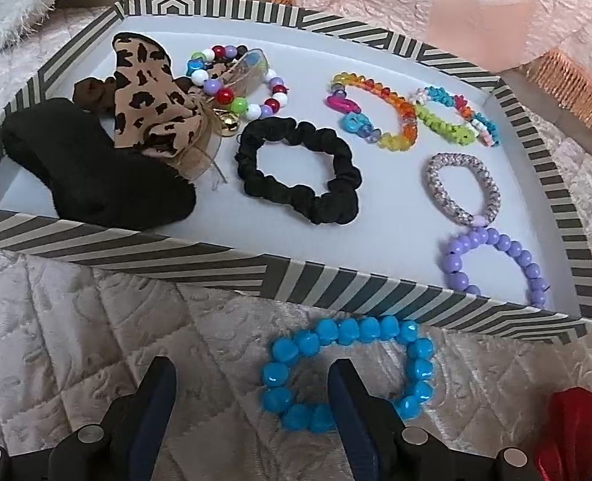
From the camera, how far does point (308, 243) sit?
0.161 metres

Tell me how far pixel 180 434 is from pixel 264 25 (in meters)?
0.281

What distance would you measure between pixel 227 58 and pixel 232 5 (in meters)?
0.084

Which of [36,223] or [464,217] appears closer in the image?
[36,223]

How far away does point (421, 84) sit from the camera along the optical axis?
0.272 m

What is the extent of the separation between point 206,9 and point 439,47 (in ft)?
0.735

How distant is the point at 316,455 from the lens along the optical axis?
0.363 feet

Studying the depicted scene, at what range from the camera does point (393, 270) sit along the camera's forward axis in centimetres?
16.3

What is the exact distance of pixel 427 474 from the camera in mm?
62

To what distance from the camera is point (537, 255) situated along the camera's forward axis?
19.5cm

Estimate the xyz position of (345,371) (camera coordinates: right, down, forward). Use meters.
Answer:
(0.017, 0.041, 0.108)

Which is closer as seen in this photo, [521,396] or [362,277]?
[362,277]

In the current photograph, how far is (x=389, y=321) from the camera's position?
139 millimetres

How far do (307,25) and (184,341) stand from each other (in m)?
0.249

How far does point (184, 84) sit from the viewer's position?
0.574 ft

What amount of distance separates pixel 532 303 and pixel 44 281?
24.9 cm

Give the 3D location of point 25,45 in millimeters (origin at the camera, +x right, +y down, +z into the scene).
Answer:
(-250, -203, 237)

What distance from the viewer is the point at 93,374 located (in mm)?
110

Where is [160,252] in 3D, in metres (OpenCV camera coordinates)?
(-0.045, 0.003, 0.114)

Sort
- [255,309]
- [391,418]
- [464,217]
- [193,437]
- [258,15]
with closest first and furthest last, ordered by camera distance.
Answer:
[391,418] → [193,437] → [255,309] → [464,217] → [258,15]

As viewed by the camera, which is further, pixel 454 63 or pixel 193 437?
pixel 454 63

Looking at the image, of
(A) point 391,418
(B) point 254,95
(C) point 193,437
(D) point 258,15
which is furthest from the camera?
(D) point 258,15

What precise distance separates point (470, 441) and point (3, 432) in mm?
190
